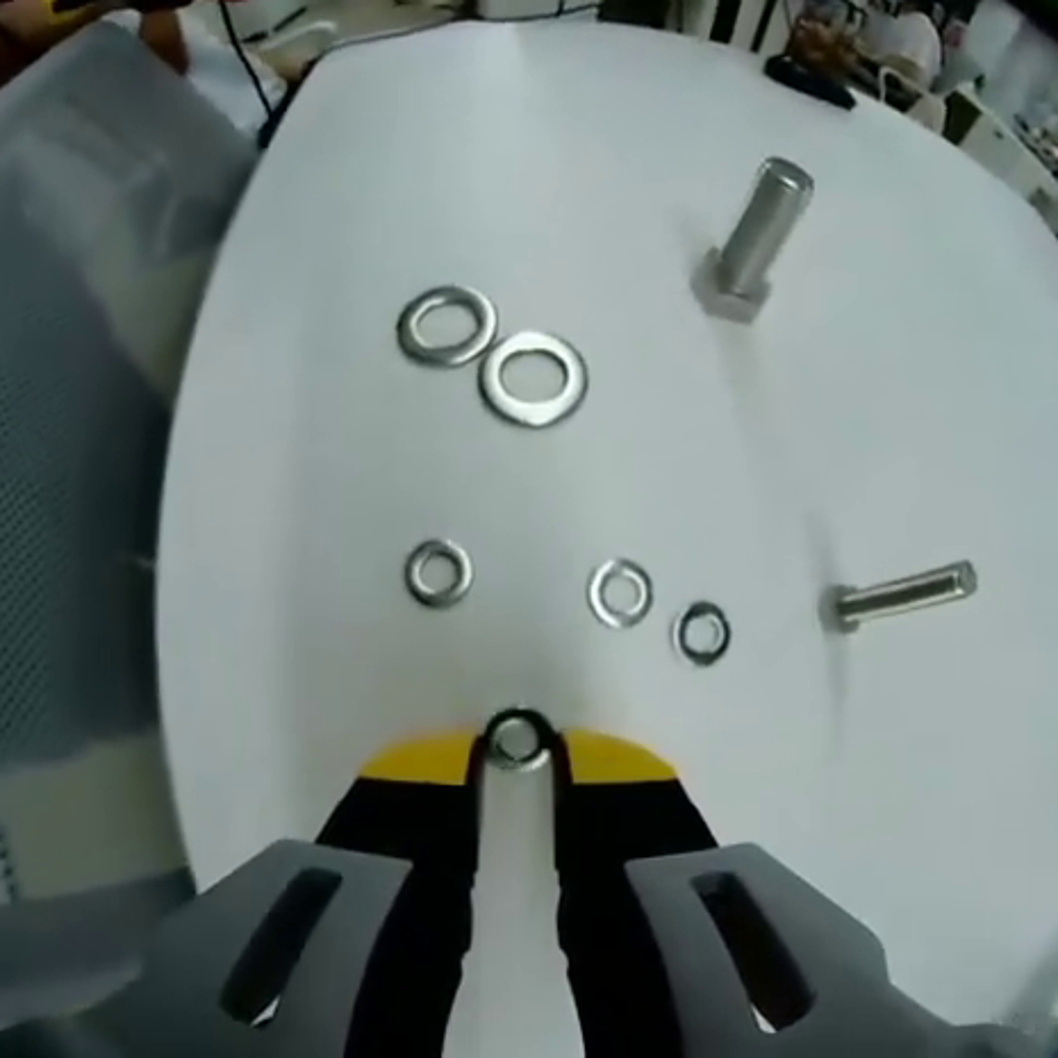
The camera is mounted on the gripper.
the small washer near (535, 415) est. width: 3.4 cm.
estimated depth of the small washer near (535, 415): 14.7 cm.
